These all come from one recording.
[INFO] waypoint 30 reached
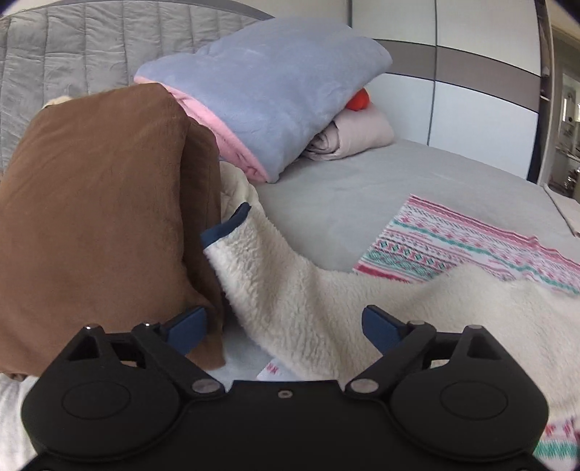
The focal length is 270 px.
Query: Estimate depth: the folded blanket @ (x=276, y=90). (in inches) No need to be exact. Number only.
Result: 20
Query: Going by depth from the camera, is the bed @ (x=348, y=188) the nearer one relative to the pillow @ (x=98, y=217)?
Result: no
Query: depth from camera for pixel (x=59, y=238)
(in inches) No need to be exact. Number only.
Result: 5
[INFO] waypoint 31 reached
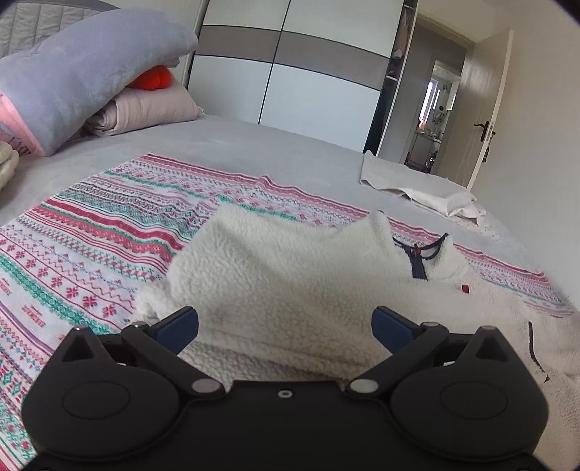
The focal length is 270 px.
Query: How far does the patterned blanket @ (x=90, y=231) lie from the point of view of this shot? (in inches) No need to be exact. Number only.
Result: 11
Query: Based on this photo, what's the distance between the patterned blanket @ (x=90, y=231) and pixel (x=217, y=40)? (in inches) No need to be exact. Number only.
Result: 87
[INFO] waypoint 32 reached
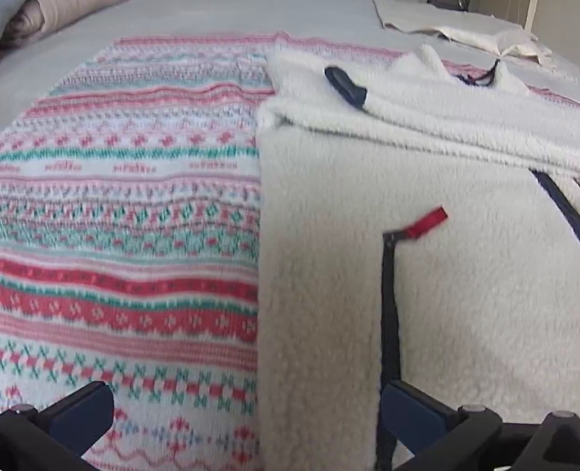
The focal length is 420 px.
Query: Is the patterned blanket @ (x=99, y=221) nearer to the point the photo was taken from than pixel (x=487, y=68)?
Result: yes
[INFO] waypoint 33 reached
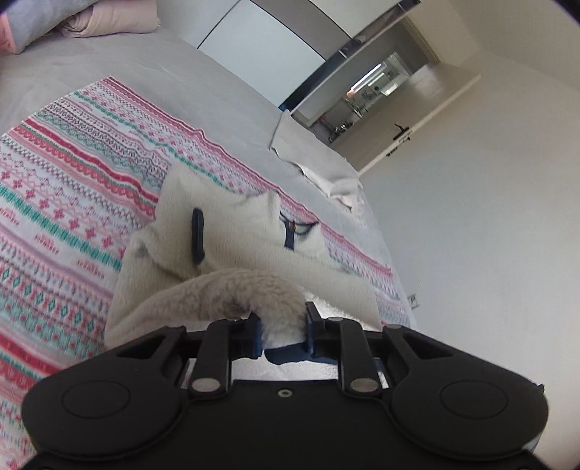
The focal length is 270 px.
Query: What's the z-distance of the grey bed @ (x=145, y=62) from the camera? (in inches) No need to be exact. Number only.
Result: 26
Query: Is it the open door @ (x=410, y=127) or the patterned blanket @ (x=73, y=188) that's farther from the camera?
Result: open door
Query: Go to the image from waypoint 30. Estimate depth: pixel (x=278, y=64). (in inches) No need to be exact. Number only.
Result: 21
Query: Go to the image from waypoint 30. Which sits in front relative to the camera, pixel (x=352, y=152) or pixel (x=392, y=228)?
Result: pixel (x=392, y=228)
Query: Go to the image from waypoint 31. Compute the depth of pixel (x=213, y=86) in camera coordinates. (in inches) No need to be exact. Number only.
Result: 75
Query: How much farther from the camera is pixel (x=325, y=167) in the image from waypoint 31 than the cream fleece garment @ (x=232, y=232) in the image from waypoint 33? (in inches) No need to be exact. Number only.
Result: 13
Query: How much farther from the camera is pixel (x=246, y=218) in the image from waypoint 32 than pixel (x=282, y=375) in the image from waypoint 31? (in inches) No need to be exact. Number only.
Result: 5
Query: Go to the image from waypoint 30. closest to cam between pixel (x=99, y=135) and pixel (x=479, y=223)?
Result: pixel (x=99, y=135)
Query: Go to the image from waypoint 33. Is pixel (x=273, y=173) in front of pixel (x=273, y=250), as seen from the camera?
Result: no
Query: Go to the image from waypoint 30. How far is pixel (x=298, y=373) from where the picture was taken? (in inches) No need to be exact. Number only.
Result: 7
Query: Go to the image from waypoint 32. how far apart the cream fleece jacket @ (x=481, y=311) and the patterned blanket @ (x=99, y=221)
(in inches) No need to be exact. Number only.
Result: 10
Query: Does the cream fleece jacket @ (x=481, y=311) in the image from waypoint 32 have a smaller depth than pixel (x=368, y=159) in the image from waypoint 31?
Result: yes
